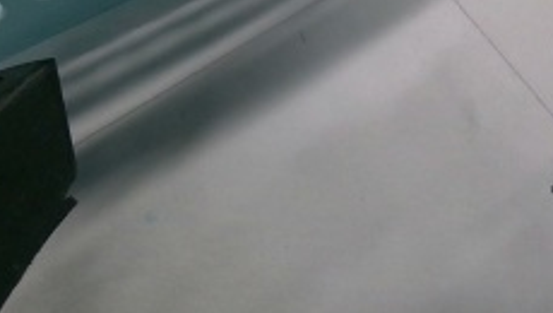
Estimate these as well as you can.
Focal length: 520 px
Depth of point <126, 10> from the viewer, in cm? About 13.2 centimetres from the camera.
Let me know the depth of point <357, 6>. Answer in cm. 13.7 centimetres from the camera.
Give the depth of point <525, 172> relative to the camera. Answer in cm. Estimated at 12.8 centimetres.
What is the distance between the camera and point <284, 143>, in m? It's about 0.126 metres away.
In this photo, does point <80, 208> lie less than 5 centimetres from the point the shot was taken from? No.
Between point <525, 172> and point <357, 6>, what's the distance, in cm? ~6.0 centimetres
